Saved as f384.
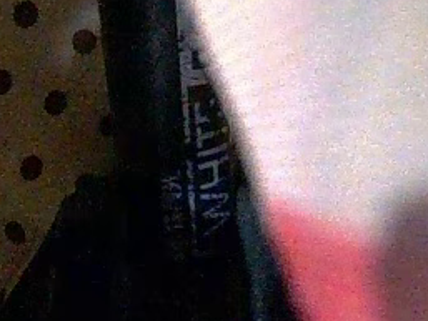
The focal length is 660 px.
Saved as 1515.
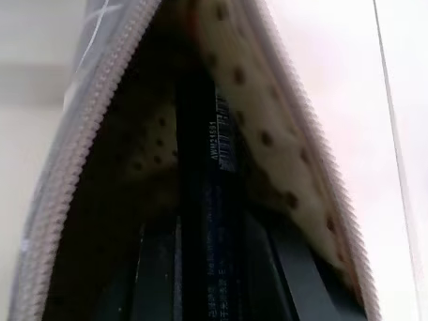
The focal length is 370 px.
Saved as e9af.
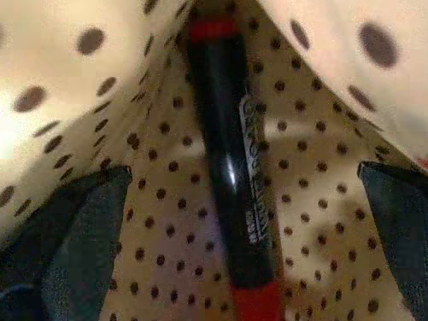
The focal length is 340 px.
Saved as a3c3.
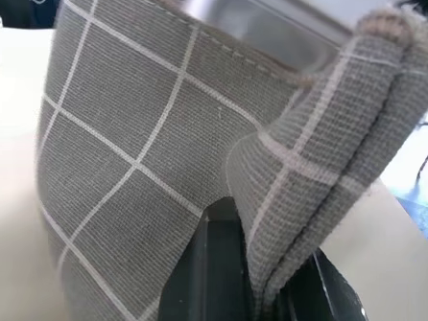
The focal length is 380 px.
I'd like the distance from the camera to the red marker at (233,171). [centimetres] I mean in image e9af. Roughly 11.9 cm from the viewpoint.
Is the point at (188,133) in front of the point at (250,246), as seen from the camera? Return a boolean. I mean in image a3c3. False
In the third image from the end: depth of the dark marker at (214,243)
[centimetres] About 7.9 cm.
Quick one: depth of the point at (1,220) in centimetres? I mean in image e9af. 6.6 cm.
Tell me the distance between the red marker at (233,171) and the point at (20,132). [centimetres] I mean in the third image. Straight line: 7.1 cm.
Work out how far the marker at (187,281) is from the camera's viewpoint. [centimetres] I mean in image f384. 9.4 cm from the camera.
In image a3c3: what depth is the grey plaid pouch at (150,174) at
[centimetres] I'd estimate 11.0 cm.
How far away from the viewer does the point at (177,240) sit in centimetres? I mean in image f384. Looks like 9.1 cm.
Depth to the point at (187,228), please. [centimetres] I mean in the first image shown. Its depth is about 9.0 cm.
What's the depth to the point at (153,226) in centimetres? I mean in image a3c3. 10.5 cm.
